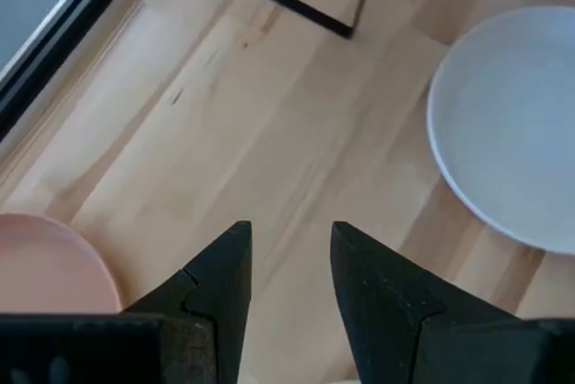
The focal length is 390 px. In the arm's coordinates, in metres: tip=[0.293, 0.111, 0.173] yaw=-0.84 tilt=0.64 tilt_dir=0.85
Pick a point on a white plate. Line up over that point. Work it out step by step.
White plate: pixel (536, 92)
Spot straight below the gripper: (298, 267)
Gap right in the image ≈ 0.190 m
Gap up in the image ≈ 0.131 m
Image right, in the arm's axes = (cos(yaw), sin(yaw)) = (cos(-0.84), sin(-0.84)) = (0.667, -0.745)
Image up, in the arm's axes = (-sin(yaw), cos(yaw)) = (0.745, 0.667)
Move = gap right × image right + gap up × image up = 0.190 × (0.667, -0.745) + 0.131 × (0.745, 0.667) = (0.224, -0.054) m
Target = tip + move = (0.293, 0.111) + (0.224, -0.054) = (0.517, 0.057) m
Distance to move = √(0.224² + (-0.054)²) = 0.230 m
Lined up before the move (within 0.02 m)? 0.230 ≥ 0.02, so no
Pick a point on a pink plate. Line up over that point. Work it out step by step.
Pink plate: pixel (12, 263)
Spot straight below the gripper: (298, 267)
Gap right in the image ≈ -0.223 m
Gap up in the image ≈ 0.003 m
Image right, in the arm's axes = (cos(yaw), sin(yaw)) = (cos(-0.84), sin(-0.84)) = (0.667, -0.745)
Image up, in the arm's axes = (-sin(yaw), cos(yaw)) = (0.745, 0.667)
Move = gap right × image right + gap up × image up = -0.223 × (0.667, -0.745) + 0.003 × (0.745, 0.667) = (-0.147, 0.168) m
Target = tip + move = (0.293, 0.111) + (-0.147, 0.168) = (0.146, 0.279) m
Distance to move = √((-0.147)² + 0.168²) = 0.223 m
Lined up before the move (within 0.02 m)? 0.223 ≥ 0.02, so no
